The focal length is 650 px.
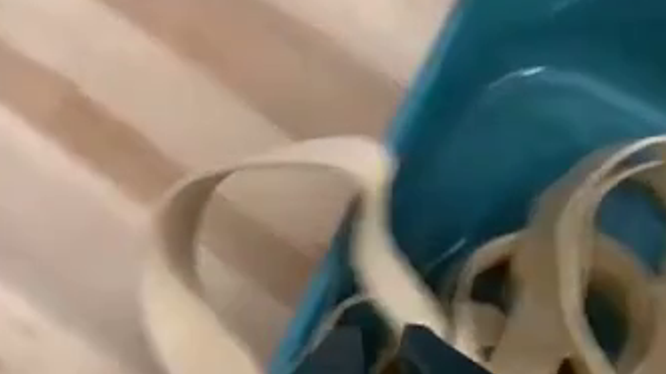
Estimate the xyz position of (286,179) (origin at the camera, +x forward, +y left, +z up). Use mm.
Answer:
(203, 14, 2)

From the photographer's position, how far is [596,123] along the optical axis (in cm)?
20.5

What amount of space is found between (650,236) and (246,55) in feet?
0.444

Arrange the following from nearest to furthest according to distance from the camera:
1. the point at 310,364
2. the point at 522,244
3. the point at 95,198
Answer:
1. the point at 310,364
2. the point at 522,244
3. the point at 95,198

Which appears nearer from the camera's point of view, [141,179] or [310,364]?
[310,364]

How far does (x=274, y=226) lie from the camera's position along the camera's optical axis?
201 mm

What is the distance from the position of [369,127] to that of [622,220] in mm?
82

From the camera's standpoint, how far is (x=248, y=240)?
0.655 feet

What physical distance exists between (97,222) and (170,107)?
4.2 cm

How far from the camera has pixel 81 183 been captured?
0.199 meters

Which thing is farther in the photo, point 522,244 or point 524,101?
point 524,101

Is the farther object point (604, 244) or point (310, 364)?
point (604, 244)

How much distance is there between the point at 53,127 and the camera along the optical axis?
20.1 cm

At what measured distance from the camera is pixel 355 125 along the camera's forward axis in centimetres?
20.7

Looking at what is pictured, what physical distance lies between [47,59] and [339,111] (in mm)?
91

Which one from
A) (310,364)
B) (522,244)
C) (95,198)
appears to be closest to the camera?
(310,364)

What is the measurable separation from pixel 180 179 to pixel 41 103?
0.049 meters

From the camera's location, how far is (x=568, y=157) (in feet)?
0.667

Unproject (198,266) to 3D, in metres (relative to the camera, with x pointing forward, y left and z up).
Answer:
(0.197, 0.041, -0.024)

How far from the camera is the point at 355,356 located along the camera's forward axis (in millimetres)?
89

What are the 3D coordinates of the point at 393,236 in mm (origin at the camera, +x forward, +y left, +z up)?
(196, -18, -15)

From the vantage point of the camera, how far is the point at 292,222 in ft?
0.660

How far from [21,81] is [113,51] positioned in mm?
30
